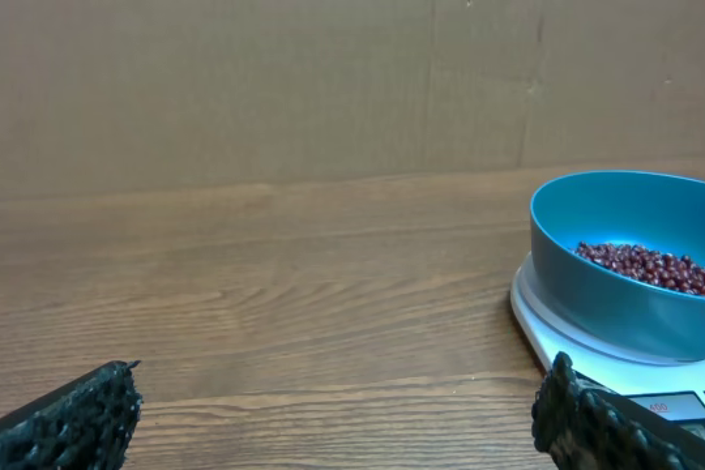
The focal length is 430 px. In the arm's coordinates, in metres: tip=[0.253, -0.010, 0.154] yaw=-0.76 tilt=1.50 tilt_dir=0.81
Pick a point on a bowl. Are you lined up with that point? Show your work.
Bowl: pixel (684, 216)
Spot straight below the gripper: below the image
Offset right in the image ~ 0.263 m
Offset up in the image ~ 0.225 m
Image right, in the arm's axes = (cos(yaw), sin(yaw)) = (cos(-0.76), sin(-0.76)) = (0.725, -0.689)
Image up, in the arm's axes = (-sin(yaw), cos(yaw)) = (0.689, 0.725)
Move = offset right * image right + offset up * image up = 0.263 * (0.725, -0.689) + 0.225 * (0.689, 0.725) = (0.346, -0.018) m
Target = tip + move = (0.253, -0.010) + (0.346, -0.018) = (0.599, -0.028) m
Length of the move = sqrt(0.346**2 + (-0.018)**2) = 0.346 m
Lined up (within 0.02 m)? 0.346 >= 0.02, so no
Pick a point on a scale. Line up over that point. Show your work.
Scale: pixel (701, 393)
Spot straight below the gripper: below the image
Offset right in the image ~ 0.218 m
Offset up in the image ~ 0.110 m
Image right, in the arm's axes = (cos(yaw), sin(yaw)) = (cos(-0.76), sin(-0.76)) = (0.725, -0.689)
Image up, in the arm's axes = (-sin(yaw), cos(yaw)) = (0.689, 0.725)
Move = offset right * image right + offset up * image up = 0.218 * (0.725, -0.689) + 0.110 * (0.689, 0.725) = (0.234, -0.070) m
Target = tip + move = (0.253, -0.010) + (0.234, -0.070) = (0.487, -0.080) m
Length of the move = sqrt(0.234**2 + (-0.070)**2) = 0.244 m
Lined up before the move (within 0.02 m)? 0.244 >= 0.02, so no
